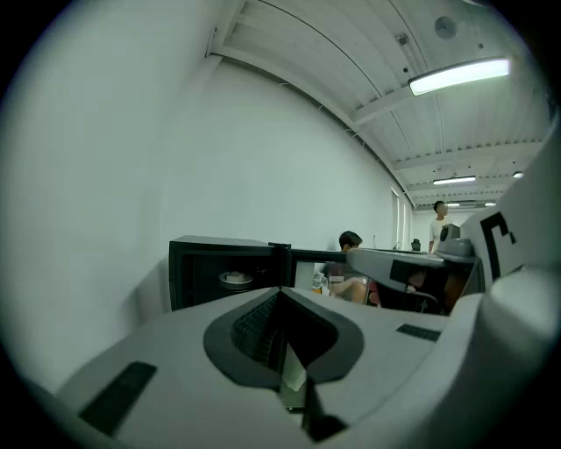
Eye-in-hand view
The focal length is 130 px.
<question>Check whether the distance from the camera to the spot at pixel (294,124) is below 2000 mm.</question>
<answer>yes</answer>
<question>Give the depth of the spot at pixel (327,160) relative to the camera. (in millimetres) Roughly is fine. Digits only.</question>
<answer>1383</answer>
<question>What is the range offset of the spot at pixel (383,209) behind the spot at pixel (294,203) (millimetres)? Roughly is fine. Digits only.</question>
<answer>1184</answer>
<question>Going by depth from the camera, is the spot at pixel (230,169) the nearer one relative to the spot at pixel (288,186)?</question>
<answer>yes</answer>
<question>Give me the range from the camera to the spot at pixel (250,132). (in millimetres) Roughly is fine. Digits only.</question>
<answer>903</answer>
<question>How far is the spot at pixel (294,203) to the spot at pixel (230,169) (millimetres)? Roughly is fine. Digits only.</question>
<answer>574</answer>
<question>Distance of the spot at pixel (294,124) relative to the spot at pixel (383,209) (millimetres)? Roughly is fine. Digits only.</question>
<answer>2400</answer>
